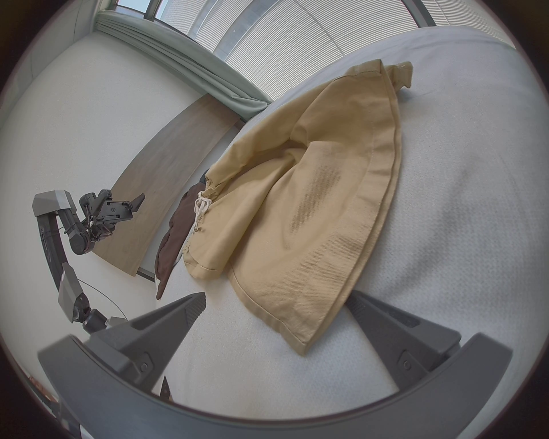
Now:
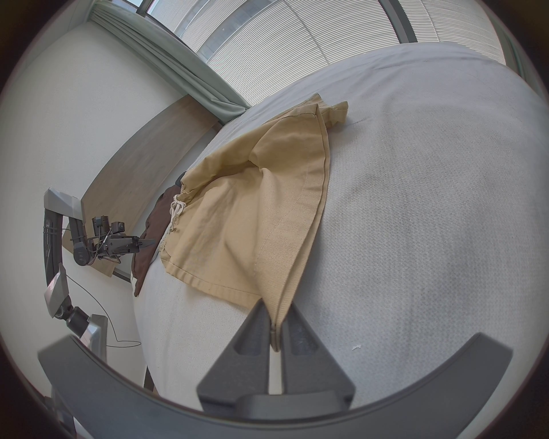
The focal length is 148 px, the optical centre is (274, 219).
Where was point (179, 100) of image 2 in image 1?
[199, 99]
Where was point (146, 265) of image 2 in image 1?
[170, 267]
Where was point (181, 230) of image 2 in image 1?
[208, 229]
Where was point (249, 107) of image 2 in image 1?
[271, 101]
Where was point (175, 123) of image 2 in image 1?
[196, 122]
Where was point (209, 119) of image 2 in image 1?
[231, 117]
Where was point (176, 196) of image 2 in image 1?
[200, 193]
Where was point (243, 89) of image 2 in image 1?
[263, 83]
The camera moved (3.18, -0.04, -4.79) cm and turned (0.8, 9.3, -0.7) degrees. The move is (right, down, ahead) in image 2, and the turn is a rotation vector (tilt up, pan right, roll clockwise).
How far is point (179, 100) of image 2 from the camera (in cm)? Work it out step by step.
Match in image 1: (199, 99)
Lens distortion: too large to triangulate
Depth ≈ 90.2 cm
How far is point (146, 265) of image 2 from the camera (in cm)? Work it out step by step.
Match in image 1: (170, 267)
Lens distortion: too large to triangulate
Depth ≈ 37.1 cm
